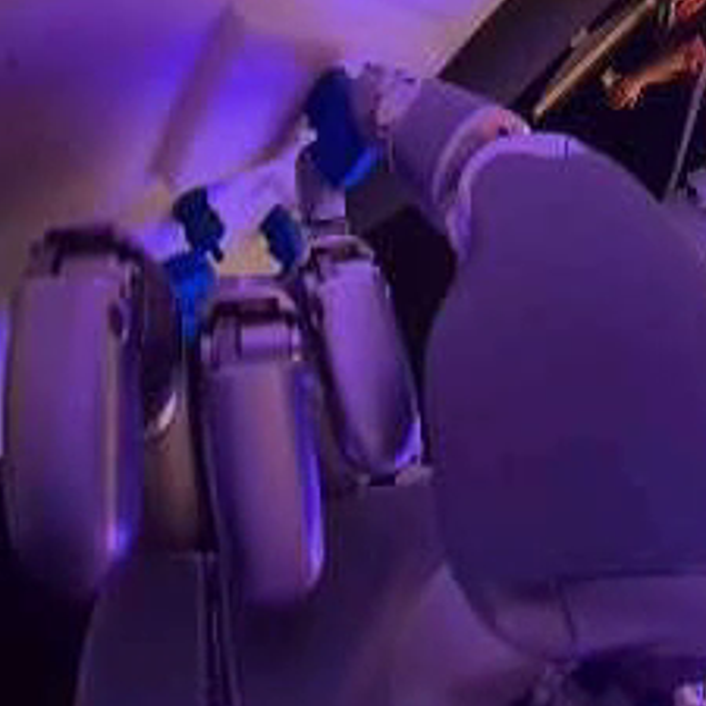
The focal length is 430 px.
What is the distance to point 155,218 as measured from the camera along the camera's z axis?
0.133m

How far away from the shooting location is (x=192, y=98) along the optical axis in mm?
94

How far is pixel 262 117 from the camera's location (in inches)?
4.75

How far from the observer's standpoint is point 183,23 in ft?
0.238

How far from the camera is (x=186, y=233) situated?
0.467 ft

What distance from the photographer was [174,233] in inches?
6.07

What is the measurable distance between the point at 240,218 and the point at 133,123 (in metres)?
0.106

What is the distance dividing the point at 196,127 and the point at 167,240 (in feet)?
0.211

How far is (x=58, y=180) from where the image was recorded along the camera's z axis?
0.083m

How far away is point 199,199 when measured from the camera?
14.1 centimetres

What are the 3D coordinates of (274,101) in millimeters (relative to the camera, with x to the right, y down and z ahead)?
(-26, -60, 119)

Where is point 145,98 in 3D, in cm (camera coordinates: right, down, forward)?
(-4.9, -4.3, 8.3)

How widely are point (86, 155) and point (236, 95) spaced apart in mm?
41

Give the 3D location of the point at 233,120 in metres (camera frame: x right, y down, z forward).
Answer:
(-0.035, -0.051, 0.111)

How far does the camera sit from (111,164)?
0.093 metres

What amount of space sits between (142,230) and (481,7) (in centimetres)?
16.7
